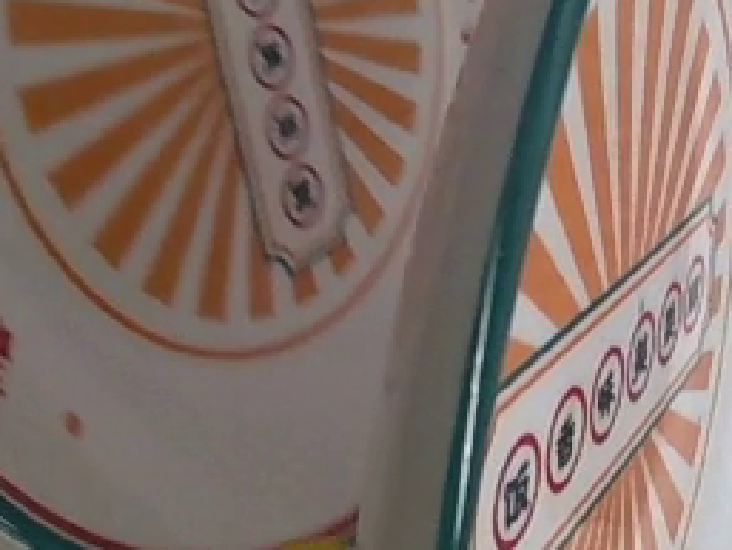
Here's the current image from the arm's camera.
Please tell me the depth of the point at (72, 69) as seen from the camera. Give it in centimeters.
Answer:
18.2 cm
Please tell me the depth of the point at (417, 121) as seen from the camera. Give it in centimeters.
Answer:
26.3 cm
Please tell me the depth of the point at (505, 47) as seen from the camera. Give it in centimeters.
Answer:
6.8 cm
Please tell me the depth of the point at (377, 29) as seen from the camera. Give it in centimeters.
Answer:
24.8 cm
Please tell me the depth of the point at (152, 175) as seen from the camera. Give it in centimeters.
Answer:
19.7 cm
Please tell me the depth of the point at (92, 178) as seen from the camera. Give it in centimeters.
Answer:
18.7 cm
